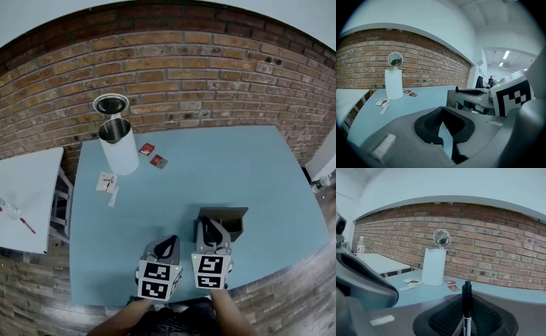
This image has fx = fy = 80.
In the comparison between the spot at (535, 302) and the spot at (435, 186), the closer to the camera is the spot at (535, 302).
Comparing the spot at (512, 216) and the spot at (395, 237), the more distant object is the spot at (395, 237).
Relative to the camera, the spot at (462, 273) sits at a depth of 62 centimeters.
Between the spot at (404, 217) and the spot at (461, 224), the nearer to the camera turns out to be the spot at (461, 224).
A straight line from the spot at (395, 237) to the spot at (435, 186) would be 72 centimeters long.
